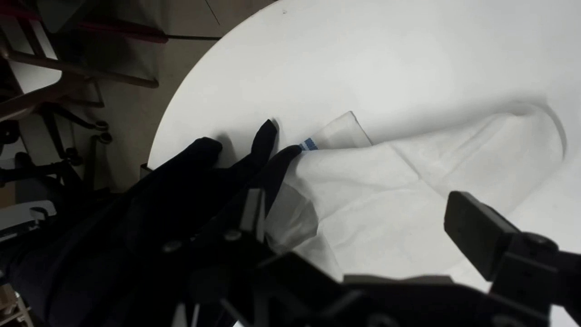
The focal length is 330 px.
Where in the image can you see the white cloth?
(386, 200)

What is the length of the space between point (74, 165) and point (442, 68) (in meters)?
2.291

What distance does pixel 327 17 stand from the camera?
39.2cm

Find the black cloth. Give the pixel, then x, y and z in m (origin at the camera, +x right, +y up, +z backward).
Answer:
(136, 236), at (-0.149, -0.070, -0.323)

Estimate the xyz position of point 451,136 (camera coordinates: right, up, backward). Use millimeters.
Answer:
(155, 27, -318)

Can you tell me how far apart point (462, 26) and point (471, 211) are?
26.1 cm

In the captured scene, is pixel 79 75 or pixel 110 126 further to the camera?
pixel 110 126

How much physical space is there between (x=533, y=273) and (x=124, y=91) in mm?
1990

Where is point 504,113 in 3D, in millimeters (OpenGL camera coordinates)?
(192, 46, -299)

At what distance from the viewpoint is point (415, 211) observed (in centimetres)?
36.6

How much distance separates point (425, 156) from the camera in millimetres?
331

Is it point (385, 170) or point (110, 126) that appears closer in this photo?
point (385, 170)

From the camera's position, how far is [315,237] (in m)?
0.437

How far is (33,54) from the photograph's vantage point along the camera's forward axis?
4.027ft

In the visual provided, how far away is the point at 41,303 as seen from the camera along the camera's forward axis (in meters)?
0.321

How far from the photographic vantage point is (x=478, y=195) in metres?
0.326

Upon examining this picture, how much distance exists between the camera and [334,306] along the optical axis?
3.06 inches

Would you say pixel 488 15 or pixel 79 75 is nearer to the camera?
pixel 488 15

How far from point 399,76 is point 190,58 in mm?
1342
